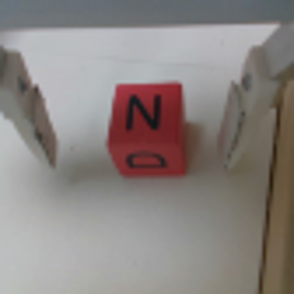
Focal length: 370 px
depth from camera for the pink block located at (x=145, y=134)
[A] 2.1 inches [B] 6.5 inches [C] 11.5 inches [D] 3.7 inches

[B] 6.5 inches

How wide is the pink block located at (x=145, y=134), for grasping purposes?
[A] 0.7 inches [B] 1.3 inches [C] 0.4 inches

[B] 1.3 inches

